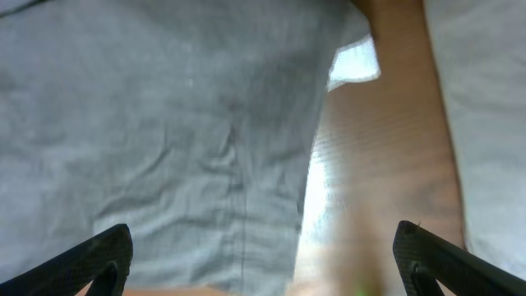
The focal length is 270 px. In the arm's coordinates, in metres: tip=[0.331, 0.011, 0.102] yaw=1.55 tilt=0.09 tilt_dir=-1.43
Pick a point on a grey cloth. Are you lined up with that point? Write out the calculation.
Grey cloth: pixel (163, 90)
Where the gripper would land: (274, 127)
Error right in the image ≈ -0.083 m
Error up in the image ≈ 0.025 m
Image right, in the arm's axes = (cos(yaw), sin(yaw)) = (cos(1.55), sin(1.55)) = (0.021, 1.000)
Image up, in the arm's axes = (-sin(yaw), cos(yaw)) = (-1.000, 0.021)
Move = error right * image right + error up * image up = -0.083 * (0.021, 1.000) + 0.025 * (-1.000, 0.021) = (-0.027, -0.082) m
Goal = tip + move = (0.331, 0.011) + (-0.027, -0.082) = (0.304, -0.071) m
Distance to move = sqrt((-0.027)^2 + (-0.082)^2) = 0.086 m
Lined up (within 0.02 m)? 0.086 >= 0.02, so no
